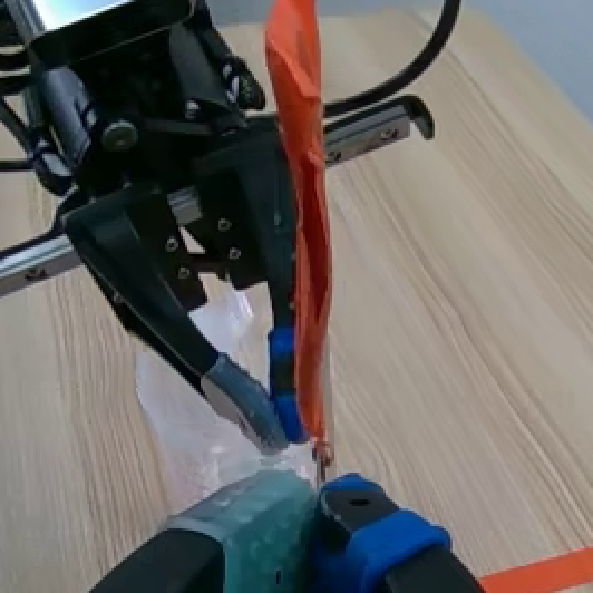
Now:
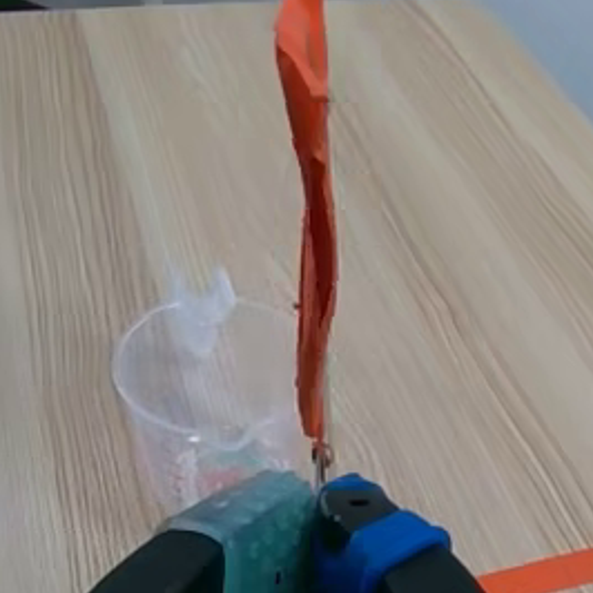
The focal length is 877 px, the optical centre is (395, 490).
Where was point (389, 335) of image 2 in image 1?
[402, 344]
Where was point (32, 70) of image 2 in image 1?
hidden
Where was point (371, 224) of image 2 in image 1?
[382, 236]
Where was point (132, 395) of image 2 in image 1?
[157, 410]
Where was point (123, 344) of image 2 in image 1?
[147, 362]
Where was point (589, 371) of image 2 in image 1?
out of view
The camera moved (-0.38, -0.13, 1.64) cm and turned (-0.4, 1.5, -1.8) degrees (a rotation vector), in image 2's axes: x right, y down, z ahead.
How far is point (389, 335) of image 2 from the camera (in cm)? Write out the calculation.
Same point in image 1: (402, 344)
Lens distortion: small
With the camera's turn undone = (402, 344) rotated by (0.4, -1.5, 1.8) degrees = (384, 338)
Parallax in x = 384 - 389 = -5 px, too small to triangulate
Estimated depth ≈ 55.8 cm
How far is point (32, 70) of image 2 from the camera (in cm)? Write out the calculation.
Same point in image 1: hidden, so can't triangulate
Estimated depth ≈ 71.9 cm
